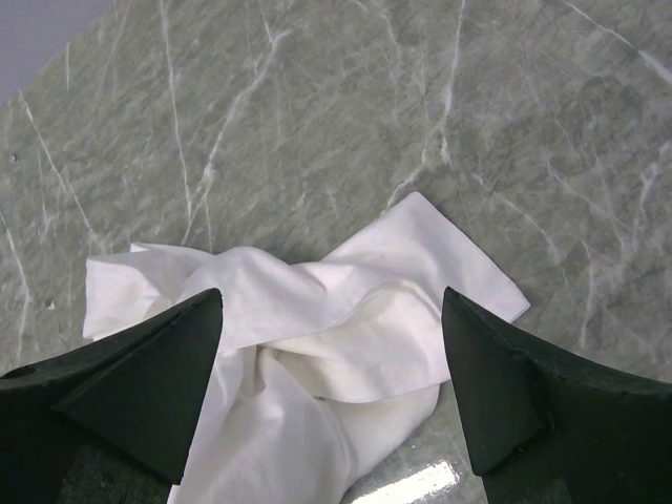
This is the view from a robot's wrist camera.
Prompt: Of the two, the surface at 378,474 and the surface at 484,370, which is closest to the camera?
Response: surface at 484,370

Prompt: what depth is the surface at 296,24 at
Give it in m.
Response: 0.373

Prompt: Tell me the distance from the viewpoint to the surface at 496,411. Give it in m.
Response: 0.095

